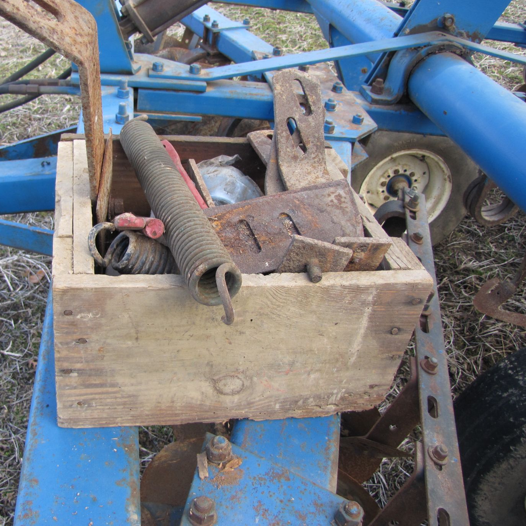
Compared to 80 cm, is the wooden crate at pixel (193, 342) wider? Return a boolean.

false

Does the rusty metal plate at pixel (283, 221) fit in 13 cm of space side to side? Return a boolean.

true

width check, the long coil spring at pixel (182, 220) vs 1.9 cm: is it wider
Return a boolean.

true

